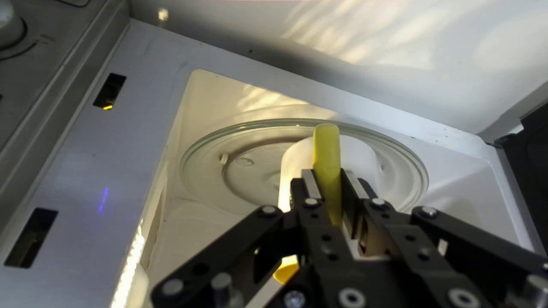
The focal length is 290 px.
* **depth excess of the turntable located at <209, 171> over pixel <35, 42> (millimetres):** 179
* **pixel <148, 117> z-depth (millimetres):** 177
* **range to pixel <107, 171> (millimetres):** 154
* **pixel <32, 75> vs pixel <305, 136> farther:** pixel <305, 136>
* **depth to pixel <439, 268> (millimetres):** 82
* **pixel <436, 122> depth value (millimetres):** 272
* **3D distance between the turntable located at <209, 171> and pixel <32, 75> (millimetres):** 201
